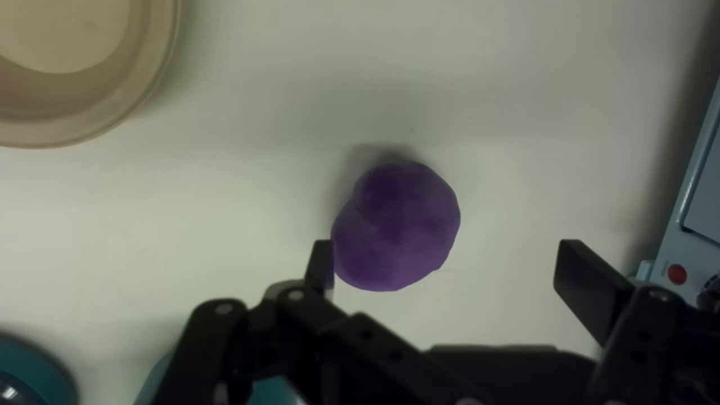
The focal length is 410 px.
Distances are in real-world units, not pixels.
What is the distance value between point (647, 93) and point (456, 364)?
0.274 metres

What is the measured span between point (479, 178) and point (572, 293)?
14.5 cm

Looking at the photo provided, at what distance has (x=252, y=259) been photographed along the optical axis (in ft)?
0.931

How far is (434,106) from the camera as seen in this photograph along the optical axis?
0.262 meters

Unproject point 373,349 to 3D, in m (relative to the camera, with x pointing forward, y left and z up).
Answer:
(0.088, -0.002, -0.031)

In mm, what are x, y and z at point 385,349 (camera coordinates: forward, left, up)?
(88, -5, -31)

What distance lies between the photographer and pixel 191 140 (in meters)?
0.252

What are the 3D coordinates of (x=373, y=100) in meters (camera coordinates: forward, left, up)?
(0.257, -0.007, 0.064)

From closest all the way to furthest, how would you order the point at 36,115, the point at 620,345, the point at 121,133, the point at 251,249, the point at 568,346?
1. the point at 620,345
2. the point at 36,115
3. the point at 121,133
4. the point at 251,249
5. the point at 568,346

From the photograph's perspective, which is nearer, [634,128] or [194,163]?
[194,163]

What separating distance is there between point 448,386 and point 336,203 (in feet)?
0.681

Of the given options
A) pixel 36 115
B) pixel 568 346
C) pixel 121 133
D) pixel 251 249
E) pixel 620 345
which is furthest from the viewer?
pixel 568 346

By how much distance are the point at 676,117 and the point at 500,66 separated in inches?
5.35

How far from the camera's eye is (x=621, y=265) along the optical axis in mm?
324

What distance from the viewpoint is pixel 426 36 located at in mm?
247

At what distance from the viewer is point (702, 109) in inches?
11.22

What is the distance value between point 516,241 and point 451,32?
0.505ft

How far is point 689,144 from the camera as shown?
0.963 ft

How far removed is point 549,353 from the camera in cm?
9.6

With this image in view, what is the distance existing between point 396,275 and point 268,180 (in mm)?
106

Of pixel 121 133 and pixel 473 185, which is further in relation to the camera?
pixel 473 185

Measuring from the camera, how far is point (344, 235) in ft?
0.743

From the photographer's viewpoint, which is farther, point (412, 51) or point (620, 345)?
point (412, 51)
